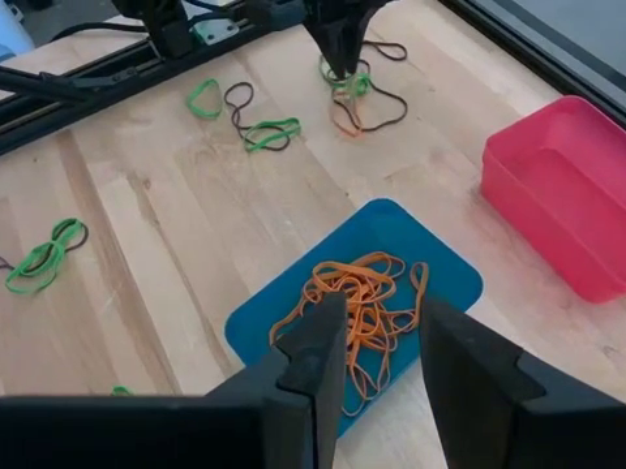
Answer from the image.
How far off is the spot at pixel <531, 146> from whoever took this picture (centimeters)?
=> 44.3 centimeters.
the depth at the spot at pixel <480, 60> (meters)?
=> 0.543 meters.
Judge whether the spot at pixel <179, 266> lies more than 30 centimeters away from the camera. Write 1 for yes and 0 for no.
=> 1
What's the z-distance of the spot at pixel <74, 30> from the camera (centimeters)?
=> 67.3 centimeters.
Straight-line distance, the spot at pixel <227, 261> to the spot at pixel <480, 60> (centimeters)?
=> 41.4 centimeters.
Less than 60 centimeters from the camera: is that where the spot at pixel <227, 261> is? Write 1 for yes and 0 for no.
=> 1
